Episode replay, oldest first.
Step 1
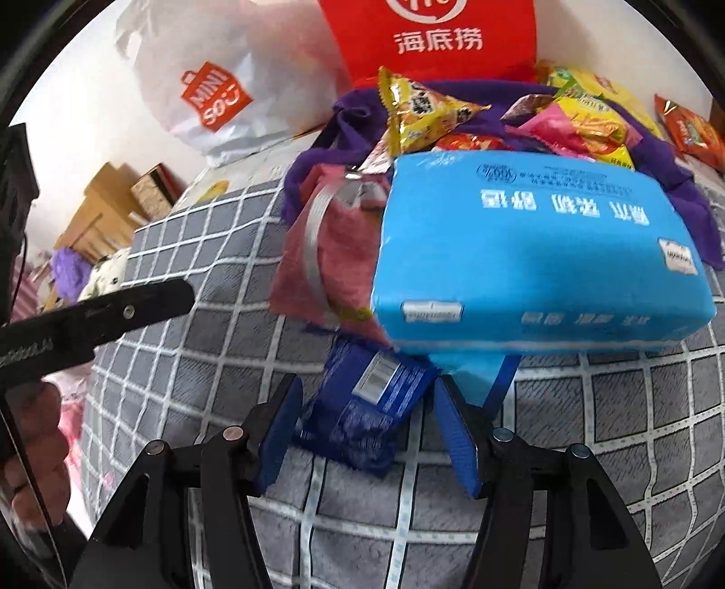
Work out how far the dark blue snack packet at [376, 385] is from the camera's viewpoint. 11.7 cm.
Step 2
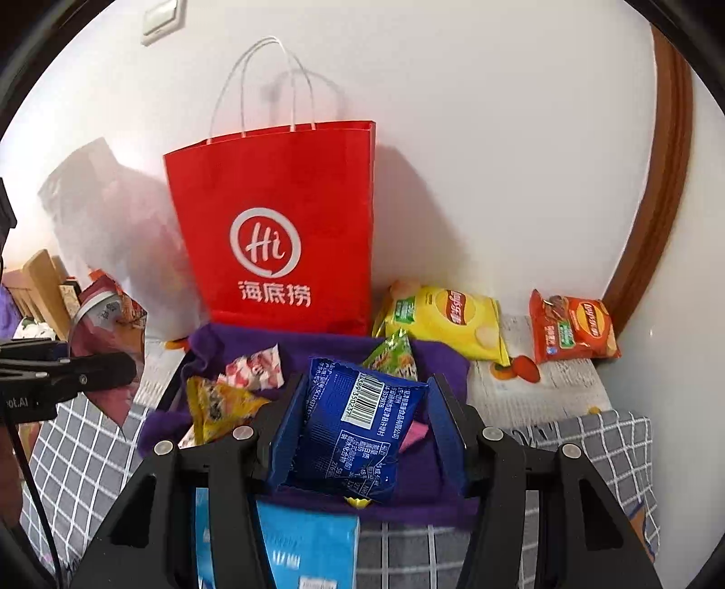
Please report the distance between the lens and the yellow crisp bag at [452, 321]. 36.0 cm.
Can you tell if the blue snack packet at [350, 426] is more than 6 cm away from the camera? Yes.
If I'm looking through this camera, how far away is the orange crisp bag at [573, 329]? 35.4 cm.
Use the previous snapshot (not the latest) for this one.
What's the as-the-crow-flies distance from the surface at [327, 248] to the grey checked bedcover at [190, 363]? 13.3 cm.
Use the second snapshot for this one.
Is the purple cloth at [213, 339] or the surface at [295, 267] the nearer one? The surface at [295, 267].
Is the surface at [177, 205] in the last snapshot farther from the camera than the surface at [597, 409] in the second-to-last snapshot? Yes.
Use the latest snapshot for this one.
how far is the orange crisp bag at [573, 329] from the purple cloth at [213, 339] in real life 53.7 cm.
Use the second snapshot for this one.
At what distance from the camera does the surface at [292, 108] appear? 27.2 cm.
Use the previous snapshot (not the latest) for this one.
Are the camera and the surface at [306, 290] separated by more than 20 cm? No.
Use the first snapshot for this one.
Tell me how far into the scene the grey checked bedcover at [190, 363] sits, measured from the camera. 16.6 cm.
